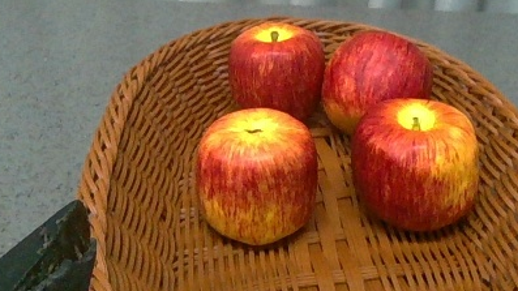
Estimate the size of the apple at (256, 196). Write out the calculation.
Actual size ≈ 7.2 cm
Opposite edges: (256, 108), (256, 245)
Size in the image = 245 - 108 = 137 px
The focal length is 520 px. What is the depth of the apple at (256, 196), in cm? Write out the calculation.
Distance = focal length · actual size / size in the image = 520 · 7.2 / 137 = 27.3 cm
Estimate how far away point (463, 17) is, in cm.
63.0
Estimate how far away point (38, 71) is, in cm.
48.0
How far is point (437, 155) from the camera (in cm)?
25.8
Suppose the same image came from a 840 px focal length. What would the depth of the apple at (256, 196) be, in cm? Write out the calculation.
Distance = focal length · actual size / size in the image = 840 · 7.2 / 137 = 44.1 cm
